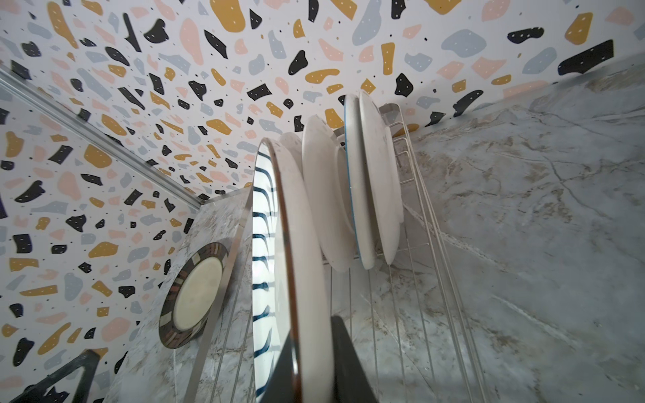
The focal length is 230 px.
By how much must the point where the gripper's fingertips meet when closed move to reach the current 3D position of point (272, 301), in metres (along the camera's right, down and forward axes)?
(-0.039, 0.029, 0.096)

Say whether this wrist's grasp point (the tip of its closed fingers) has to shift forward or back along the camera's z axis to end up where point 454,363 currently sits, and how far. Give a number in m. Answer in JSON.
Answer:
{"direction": "forward", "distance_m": 0.146}

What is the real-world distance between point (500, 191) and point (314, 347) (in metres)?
0.35

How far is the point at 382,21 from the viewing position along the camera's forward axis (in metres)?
0.35

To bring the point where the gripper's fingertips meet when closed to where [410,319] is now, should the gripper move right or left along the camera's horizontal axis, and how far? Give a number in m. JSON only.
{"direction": "right", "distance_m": 0.116}

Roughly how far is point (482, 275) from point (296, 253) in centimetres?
29.0

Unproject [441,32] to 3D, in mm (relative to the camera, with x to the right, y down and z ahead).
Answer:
(191, -242, 347)

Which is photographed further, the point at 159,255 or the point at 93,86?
the point at 159,255

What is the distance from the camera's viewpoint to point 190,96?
20.34 inches

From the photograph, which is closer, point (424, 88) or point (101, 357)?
point (424, 88)

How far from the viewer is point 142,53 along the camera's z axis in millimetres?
455

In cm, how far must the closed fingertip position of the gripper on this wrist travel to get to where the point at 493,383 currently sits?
24.0

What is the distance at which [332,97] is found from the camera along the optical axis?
463 millimetres

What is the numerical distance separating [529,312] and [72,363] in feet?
1.57

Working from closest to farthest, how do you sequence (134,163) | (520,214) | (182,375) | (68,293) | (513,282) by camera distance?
(513,282) < (520,214) < (182,375) < (68,293) < (134,163)

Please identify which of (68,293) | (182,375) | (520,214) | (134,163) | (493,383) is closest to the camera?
(493,383)

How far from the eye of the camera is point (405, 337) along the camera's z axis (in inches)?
10.89

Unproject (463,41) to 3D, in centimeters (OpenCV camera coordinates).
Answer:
(22.7, -23.0, 35.0)

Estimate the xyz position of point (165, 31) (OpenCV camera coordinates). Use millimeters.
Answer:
(-281, -291, 415)

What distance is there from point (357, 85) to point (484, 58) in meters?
0.20

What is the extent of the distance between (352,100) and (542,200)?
0.26 m

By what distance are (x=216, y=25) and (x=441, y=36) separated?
1.231 feet

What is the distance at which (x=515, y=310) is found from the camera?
23.7 cm

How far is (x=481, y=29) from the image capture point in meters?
0.34

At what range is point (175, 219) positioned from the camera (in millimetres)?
807

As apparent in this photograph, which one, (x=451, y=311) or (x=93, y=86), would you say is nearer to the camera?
(x=451, y=311)

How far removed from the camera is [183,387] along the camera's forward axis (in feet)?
1.40
